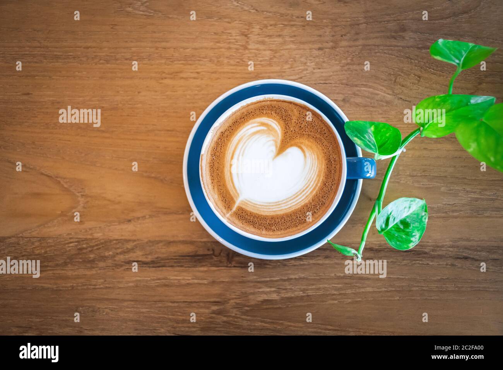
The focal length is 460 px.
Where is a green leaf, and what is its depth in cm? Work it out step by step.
Position in the image: (449, 113)
Edge pixels: (416, 122), (495, 100)
Apparent size = √((495 - 416)² + (122 - 100)²) = 82 px
Physical size ≈ 6.1 cm
Distance from the camera = focal length · physical size / apparent size = 460 · 6.1 / 82 = 34.2 cm
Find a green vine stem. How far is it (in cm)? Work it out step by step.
Position in the image: (383, 189)
Edge pixels: (358, 252), (416, 129)
Apparent size = √((416 - 358)² + (252 - 129)²) = 136 px
Physical size ≈ 11.4 cm
Distance from the camera = focal length · physical size / apparent size = 460 · 11.4 / 136 = 38.6 cm
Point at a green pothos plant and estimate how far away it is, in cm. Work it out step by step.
Position in the image: (432, 125)
Edge pixels: (357, 259), (493, 48)
Apparent size = √((493 - 357)² + (259 - 48)²) = 251 px
Physical size ≈ 19.0 cm
Distance from the camera = focal length · physical size / apparent size = 460 · 19.0 / 251 = 34.8 cm
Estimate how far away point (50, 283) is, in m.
0.413
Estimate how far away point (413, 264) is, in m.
0.413
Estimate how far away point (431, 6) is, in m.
0.418
